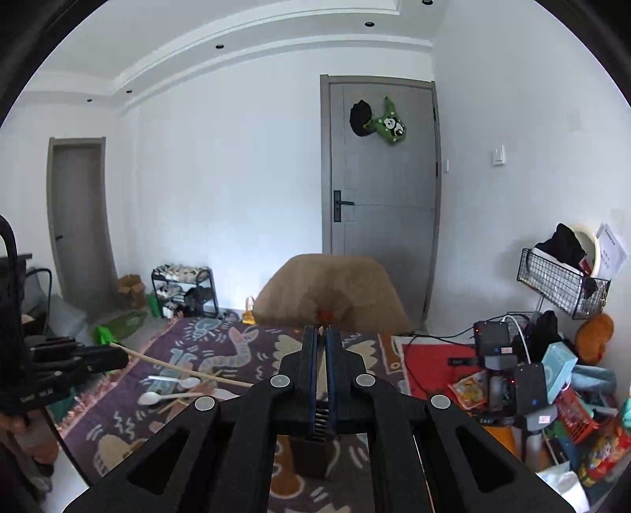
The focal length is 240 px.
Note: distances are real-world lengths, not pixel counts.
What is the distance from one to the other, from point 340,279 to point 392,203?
109.1 cm

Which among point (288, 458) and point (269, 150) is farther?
point (269, 150)

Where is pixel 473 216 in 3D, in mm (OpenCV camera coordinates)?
(808, -292, 1067)

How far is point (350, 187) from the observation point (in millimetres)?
1678

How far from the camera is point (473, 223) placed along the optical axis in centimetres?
107.9

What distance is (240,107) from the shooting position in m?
1.57

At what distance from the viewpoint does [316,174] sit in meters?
1.69

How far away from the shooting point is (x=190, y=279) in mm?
1850

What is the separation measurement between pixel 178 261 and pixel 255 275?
858mm

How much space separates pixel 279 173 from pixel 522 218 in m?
1.60

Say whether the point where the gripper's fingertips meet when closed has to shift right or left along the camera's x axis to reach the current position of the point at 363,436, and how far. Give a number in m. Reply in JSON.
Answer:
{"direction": "right", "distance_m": 0.076}

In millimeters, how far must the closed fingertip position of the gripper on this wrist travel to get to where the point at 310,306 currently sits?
729

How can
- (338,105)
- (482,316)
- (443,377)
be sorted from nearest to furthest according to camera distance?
(443,377)
(482,316)
(338,105)

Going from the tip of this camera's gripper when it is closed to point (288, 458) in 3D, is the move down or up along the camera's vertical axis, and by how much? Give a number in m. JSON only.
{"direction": "down", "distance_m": 0.266}

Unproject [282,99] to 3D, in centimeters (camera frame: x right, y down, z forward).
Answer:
(-28.3, -132.4, 151.7)

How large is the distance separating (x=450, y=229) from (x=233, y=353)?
145.2 centimetres

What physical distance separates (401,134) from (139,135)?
252.4 centimetres

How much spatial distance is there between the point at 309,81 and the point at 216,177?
1084mm

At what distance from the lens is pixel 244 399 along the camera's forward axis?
68 mm

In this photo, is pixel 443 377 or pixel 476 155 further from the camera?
pixel 476 155

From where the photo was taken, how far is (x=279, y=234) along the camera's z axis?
1.88 meters

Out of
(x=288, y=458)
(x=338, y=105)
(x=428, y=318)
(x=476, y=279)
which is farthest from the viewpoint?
(x=428, y=318)

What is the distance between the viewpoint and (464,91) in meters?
0.89

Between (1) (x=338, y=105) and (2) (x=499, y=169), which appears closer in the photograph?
(2) (x=499, y=169)

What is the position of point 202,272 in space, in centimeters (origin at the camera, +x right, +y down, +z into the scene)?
(-101.0, 0.7, 194.3)

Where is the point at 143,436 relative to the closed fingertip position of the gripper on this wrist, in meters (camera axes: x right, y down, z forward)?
(-0.334, 0.276, 0.158)

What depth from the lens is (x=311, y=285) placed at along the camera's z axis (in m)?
0.86
